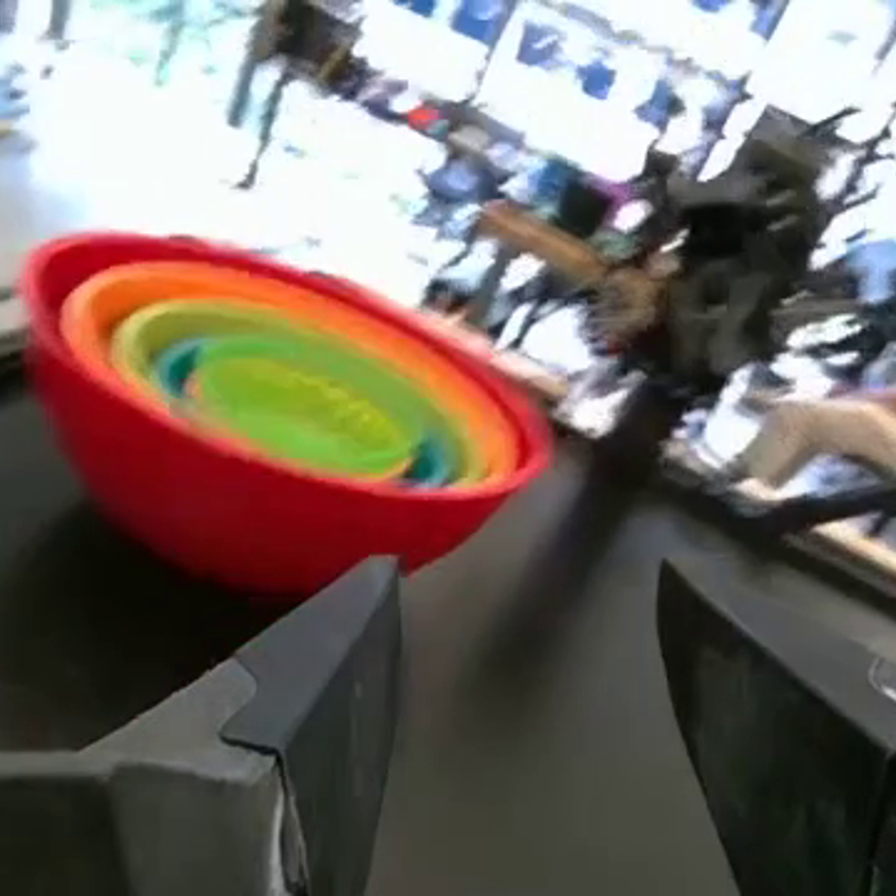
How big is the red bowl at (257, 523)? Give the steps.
True size: about 20.9 cm
Edge pixels: (28, 354), (505, 499)
Size in pixels = sqrt((505 - 28)^2 + (499 - 354)^2) = 499 px
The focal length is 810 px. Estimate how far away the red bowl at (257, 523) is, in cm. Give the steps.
Depth = focal length * true size / size in pixels = 810 * 20.9 / 499 = 33.9 cm
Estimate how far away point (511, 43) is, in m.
3.681
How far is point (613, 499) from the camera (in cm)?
75.1
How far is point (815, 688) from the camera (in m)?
0.068
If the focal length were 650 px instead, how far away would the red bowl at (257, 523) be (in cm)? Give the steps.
Depth = focal length * true size / size in pixels = 650 * 20.9 / 499 = 27.2 cm
